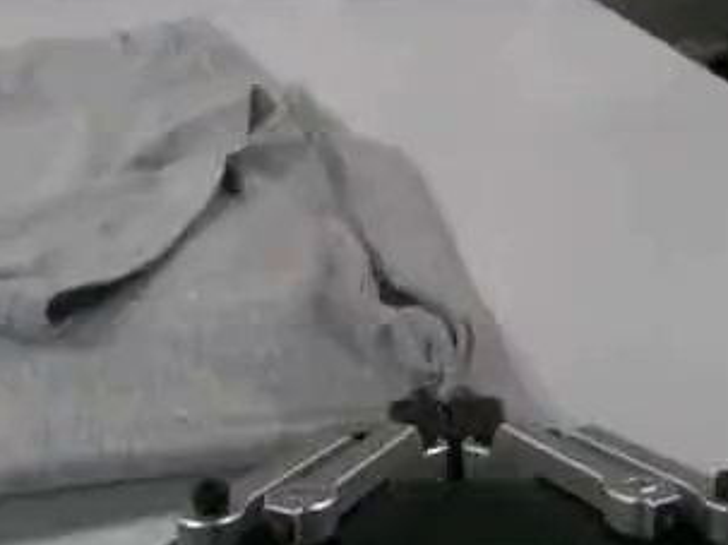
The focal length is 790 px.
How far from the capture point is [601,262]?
0.31 metres

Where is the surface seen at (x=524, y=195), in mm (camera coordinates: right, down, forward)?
(75, -36, 359)

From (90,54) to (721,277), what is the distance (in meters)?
0.38

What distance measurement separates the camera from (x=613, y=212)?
346 millimetres

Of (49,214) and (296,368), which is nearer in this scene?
(296,368)

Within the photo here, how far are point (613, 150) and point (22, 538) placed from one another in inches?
12.65

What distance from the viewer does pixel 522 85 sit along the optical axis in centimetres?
48.0

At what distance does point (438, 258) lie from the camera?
30.5cm

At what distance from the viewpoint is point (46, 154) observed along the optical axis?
0.37m

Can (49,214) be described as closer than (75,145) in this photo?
Yes

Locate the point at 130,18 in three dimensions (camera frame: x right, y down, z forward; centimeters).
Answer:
(-16.6, -18.2, 56.7)

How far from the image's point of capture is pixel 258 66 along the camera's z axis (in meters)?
0.46

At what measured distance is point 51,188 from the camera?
0.34 meters

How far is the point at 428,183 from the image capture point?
1.188ft

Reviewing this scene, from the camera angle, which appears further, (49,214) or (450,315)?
(49,214)

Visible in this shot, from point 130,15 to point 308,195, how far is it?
317 mm

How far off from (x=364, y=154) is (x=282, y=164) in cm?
3.8

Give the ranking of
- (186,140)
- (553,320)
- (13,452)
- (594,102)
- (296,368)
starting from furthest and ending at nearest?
(594,102) > (186,140) > (553,320) > (296,368) > (13,452)

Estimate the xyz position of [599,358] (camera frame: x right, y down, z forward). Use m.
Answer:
(0.080, 0.029, 0.263)

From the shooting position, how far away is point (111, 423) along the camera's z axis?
9.06 inches

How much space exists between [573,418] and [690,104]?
0.30 m

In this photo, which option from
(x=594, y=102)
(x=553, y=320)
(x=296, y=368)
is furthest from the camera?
(x=594, y=102)

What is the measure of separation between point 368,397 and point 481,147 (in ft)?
0.66
